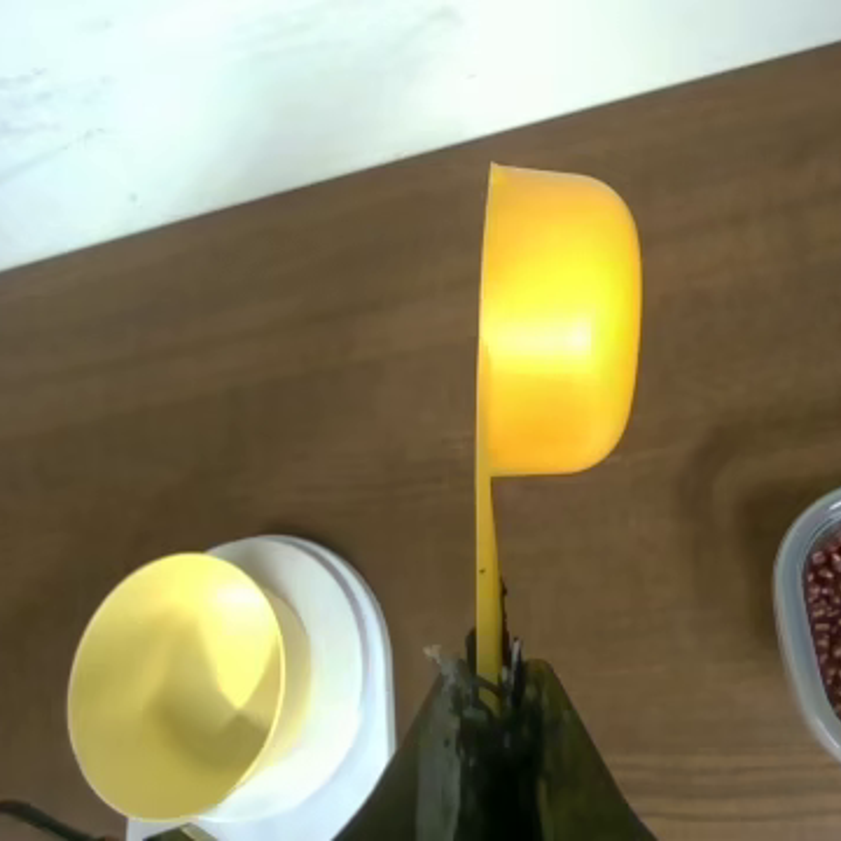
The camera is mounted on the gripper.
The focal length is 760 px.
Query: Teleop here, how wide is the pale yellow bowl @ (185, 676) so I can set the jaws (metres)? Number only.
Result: 0.125
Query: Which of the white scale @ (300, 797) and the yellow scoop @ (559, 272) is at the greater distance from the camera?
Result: white scale
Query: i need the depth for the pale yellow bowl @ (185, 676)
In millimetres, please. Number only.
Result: 400
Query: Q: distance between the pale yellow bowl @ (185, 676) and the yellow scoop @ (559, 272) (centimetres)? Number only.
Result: 37.6
